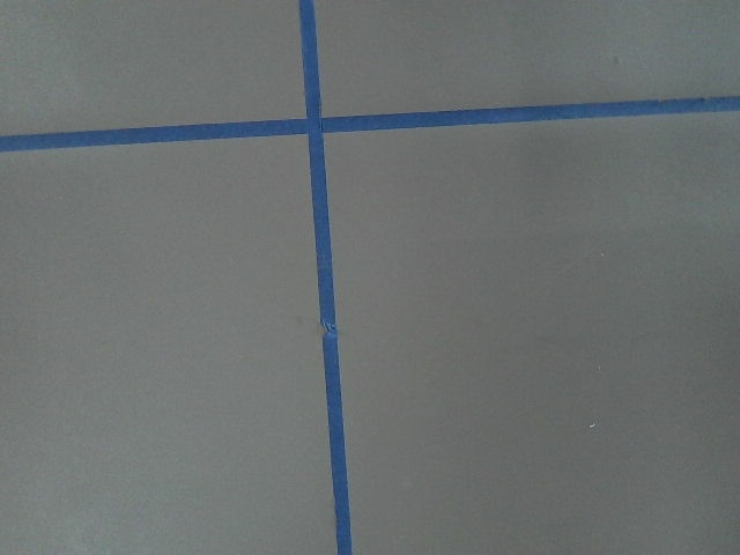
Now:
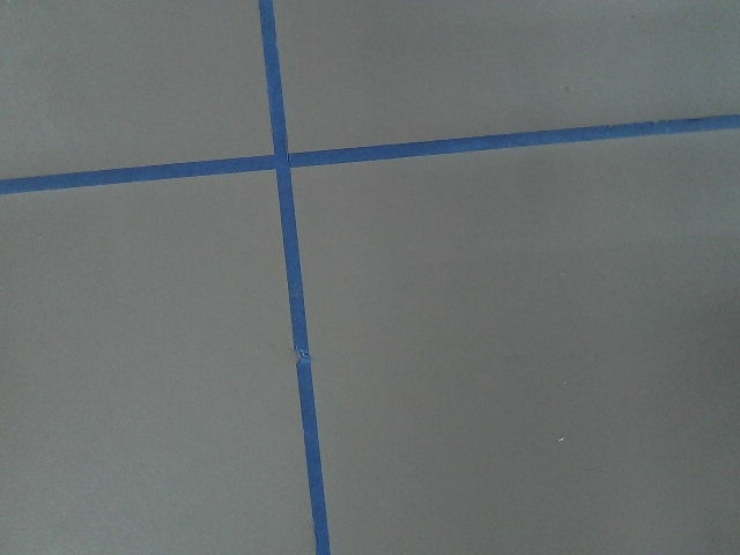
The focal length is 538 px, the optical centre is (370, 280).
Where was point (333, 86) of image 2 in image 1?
[371, 48]
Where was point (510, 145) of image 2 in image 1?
[553, 117]
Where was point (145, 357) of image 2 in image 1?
[166, 325]
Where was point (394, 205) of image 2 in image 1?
[430, 176]
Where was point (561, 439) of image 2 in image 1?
[593, 426]
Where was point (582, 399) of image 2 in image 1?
[616, 385]
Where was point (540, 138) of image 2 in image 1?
[585, 110]
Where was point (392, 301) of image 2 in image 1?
[424, 276]
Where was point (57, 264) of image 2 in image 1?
[78, 225]
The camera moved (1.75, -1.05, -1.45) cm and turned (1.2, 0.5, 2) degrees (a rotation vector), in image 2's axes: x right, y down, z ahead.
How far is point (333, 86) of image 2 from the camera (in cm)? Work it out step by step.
Same point in image 1: (371, 48)
Lens distortion: small
With the camera's turn undone = (371, 48) rotated by (-1.2, -0.5, -2) degrees = (358, 61)
Disparity in x = 358 - 333 = 25 px
Pixels from centre = 358 - 370 = -12 px
Depth = (focal length × move right - pixels from centre × move ahead) / disparity = (538 × 1.75 - (-12) × (-1.45)) / 25 = (941.5 - 17.4) / 25 = 924.1 / 25 = 37.0 cm
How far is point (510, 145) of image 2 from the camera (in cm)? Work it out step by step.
Same point in image 1: (553, 117)
Lens distortion: small
With the camera's turn undone = (553, 117) rotated by (-1.2, -0.5, -2) degrees = (541, 124)
Disparity in x = 541 - 510 = 31 px
Pixels from centre = 541 - 370 = 171 px
Depth = (focal length × move right - pixels from centre × move ahead) / disparity = (538 × 1.75 - 171 × (-1.45)) / 31 = (941.5 - (-247.95)) / 31 = 1189.45 / 31 = 38.4 cm
